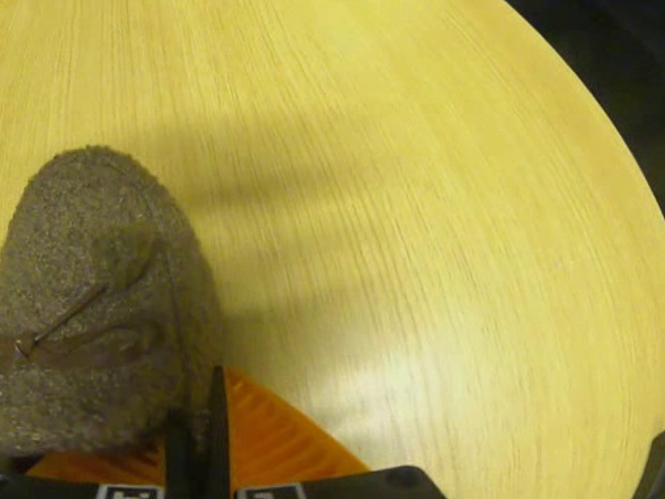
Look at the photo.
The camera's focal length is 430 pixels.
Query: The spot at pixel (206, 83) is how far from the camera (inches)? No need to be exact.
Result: Somewhere near 9 inches.
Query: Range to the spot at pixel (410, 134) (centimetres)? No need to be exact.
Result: That's 24 centimetres.
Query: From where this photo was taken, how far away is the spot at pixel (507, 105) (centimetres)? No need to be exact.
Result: About 26 centimetres.
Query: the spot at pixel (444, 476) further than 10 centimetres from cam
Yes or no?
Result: Yes
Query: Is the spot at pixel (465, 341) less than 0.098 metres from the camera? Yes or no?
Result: No
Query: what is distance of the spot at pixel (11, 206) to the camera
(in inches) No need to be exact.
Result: About 8 inches.
